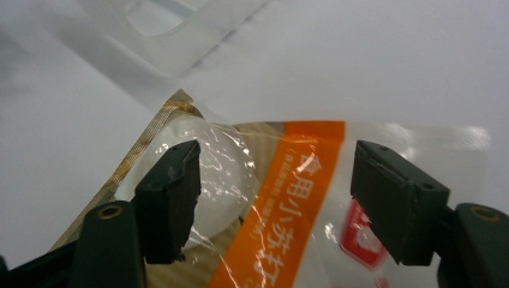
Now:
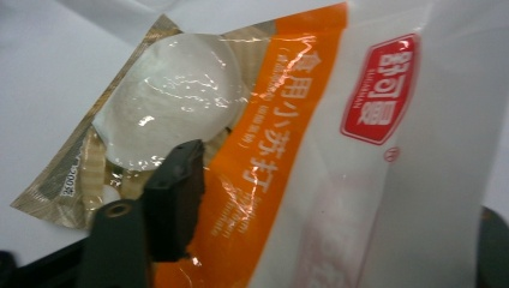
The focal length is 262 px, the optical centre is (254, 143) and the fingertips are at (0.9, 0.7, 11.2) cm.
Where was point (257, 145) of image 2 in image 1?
[265, 238]
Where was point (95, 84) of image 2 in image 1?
[114, 147]
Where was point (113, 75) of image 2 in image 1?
[133, 141]
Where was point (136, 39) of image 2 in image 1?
[153, 105]
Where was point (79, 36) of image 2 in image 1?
[97, 92]
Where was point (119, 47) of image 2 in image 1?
[136, 109]
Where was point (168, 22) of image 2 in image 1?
[185, 95]
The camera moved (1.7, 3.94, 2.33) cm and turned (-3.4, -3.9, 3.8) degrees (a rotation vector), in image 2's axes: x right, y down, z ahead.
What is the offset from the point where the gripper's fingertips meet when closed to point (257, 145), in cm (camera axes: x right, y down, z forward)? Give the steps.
Same point in image 1: (265, 238)
Lens distortion: small
Corrected for the turn = (265, 238) rotated by (3.4, 3.9, -3.8) degrees = (288, 220)
Disparity in y = 220 - 145 = 75 px
Pixels from centre = 220 - 143 = 77 px
Depth = (focal length · move down - pixels from centre · move ahead) / disparity = (262 · 3.94 - 77 · 2.33) / 75 = (1032.28 - 179.41) / 75 = 852.87 / 75 = 11.4 cm
Right of the camera = (x - centre x) · depth / focal length = (257 - 254) · 11.4 / 262 = 0.1 cm
Down from the camera = (y - centre y) · depth / focal length = (145 - 143) · 11.4 / 262 = 0.1 cm
Offset = (right, down, depth) - fingertips = (0.1, 0.1, 11.4) - (0.9, 0.7, 11.2) = (-0.8, -0.6, 0.2) cm
Is that point where the fingertips would close? yes
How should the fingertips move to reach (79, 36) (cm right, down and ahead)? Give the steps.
Same point in image 1: (97, 92)
Lens distortion: small
Corrected for the turn = (97, 92) rotated by (3.4, 3.9, -3.8) degrees = (115, 88)
Disparity in y = 88 - 36 = 52 px
Pixels from centre = 88 - 143 = -55 px
Depth = (focal length · move down - pixels from centre · move ahead) / disparity = (262 · 3.94 - (-55) · 2.33) / 52 = (1032.28 - (-128.15)) / 52 = 1160.43 / 52 = 22.3 cm
Right of the camera = (x - centre x) · depth / focal length = (79 - 254) · 22.3 / 262 = -14.9 cm
Down from the camera = (y - centre y) · depth / focal length = (36 - 143) · 22.3 / 262 = -9.1 cm
Offset = (right, down, depth) - fingertips = (-14.9, -9.1, 22.3) - (0.9, 0.7, 11.2) = (-15.8, -9.8, 11.1) cm
Is that point where the fingertips would close? no
